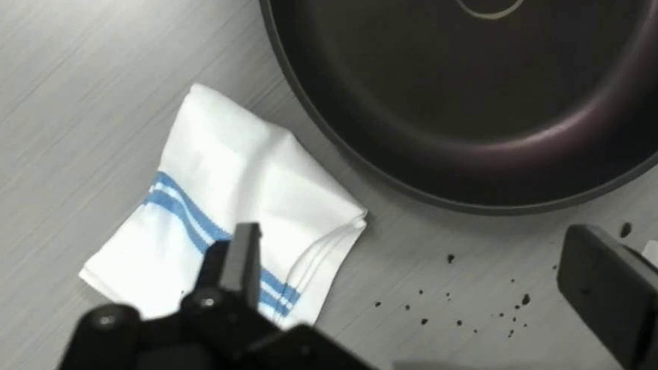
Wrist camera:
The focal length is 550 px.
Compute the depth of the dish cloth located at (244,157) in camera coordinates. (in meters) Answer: About 0.370 m
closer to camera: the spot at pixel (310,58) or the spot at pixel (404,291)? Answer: The spot at pixel (310,58)
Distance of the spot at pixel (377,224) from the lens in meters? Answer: About 0.402 m
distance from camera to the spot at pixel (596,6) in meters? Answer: About 0.378 m
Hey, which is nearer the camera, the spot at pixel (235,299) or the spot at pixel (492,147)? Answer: The spot at pixel (235,299)
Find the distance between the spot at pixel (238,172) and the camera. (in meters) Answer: About 0.374 m
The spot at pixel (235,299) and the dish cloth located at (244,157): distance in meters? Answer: About 0.261 m
